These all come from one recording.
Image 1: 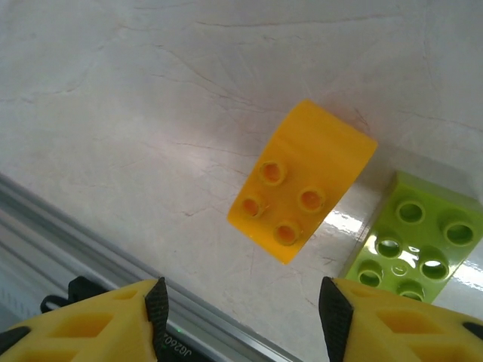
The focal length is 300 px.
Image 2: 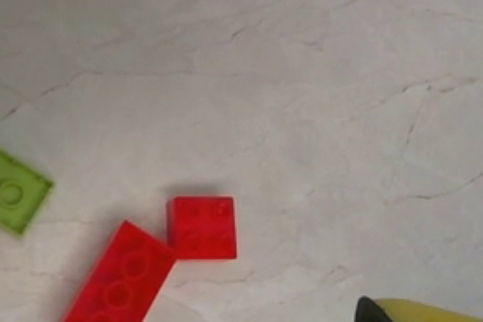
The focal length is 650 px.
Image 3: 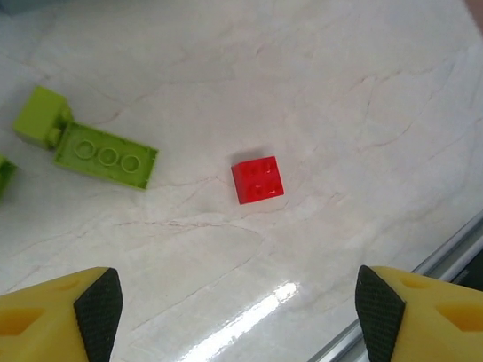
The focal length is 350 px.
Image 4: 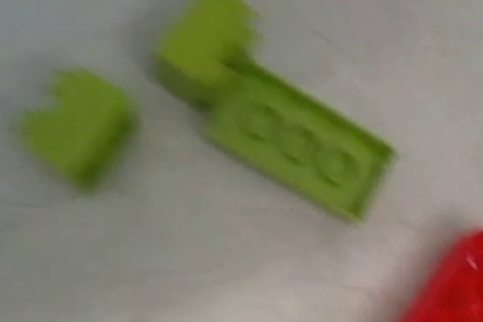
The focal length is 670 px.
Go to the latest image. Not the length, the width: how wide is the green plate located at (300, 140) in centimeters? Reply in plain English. 3 cm or so.
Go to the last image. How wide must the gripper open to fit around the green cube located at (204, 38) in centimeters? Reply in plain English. 3 cm
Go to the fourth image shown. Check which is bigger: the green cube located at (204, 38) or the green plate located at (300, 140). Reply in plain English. That would be the green plate.
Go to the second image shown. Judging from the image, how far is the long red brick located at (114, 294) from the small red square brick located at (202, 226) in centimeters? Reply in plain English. approx 5 cm
